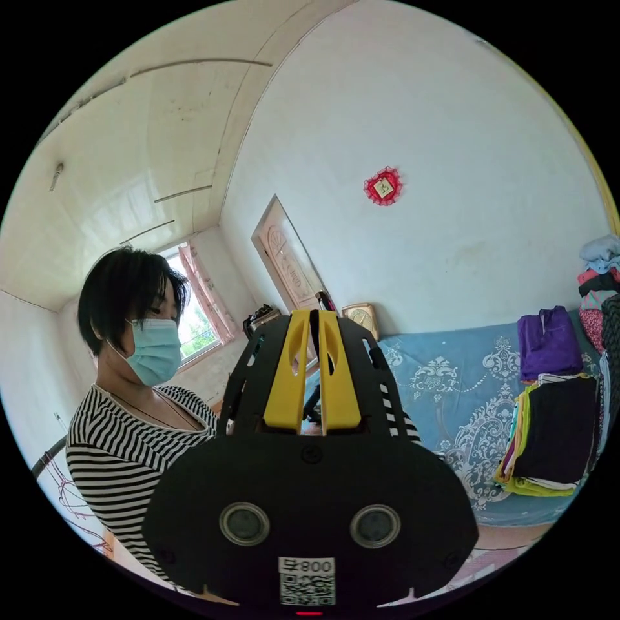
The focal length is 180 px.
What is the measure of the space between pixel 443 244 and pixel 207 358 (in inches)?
153.30

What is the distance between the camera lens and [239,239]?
3075mm

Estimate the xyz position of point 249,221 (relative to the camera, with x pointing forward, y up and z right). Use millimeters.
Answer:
(2549, 1463, -992)

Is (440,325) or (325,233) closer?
(440,325)

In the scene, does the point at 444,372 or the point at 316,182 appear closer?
the point at 444,372

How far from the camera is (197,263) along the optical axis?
3190mm

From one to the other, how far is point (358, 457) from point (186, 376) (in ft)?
12.99

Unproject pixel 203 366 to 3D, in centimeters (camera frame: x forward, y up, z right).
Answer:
(310.4, -103.0, -215.1)

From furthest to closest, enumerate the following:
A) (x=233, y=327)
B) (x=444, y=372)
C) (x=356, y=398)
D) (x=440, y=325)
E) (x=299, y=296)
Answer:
(x=233, y=327) > (x=299, y=296) > (x=440, y=325) > (x=444, y=372) > (x=356, y=398)

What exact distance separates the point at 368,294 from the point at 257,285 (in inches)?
93.59

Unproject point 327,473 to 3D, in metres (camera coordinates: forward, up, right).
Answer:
(0.040, -0.045, 0.004)

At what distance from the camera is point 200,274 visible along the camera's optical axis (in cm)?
318.8

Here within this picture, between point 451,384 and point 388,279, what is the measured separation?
91.9cm

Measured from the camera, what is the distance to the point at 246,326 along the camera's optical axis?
10.028 feet

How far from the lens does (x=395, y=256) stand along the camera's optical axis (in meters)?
1.23

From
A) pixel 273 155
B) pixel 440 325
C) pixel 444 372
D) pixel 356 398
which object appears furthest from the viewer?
pixel 273 155

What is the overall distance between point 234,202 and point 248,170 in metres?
0.83

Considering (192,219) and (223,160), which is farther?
(192,219)

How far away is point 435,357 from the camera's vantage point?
39.05 inches

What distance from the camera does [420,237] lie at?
1022 mm

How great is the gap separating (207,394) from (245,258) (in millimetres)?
2784

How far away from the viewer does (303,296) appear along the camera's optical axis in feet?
8.39

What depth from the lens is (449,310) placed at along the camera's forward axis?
3.565 feet
